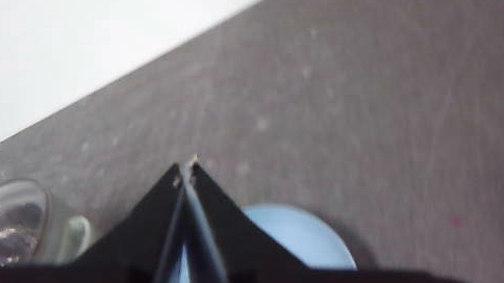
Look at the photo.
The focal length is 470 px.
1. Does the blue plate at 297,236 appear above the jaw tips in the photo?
no
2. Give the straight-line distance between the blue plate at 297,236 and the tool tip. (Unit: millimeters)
285 mm
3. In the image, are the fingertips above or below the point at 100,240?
above
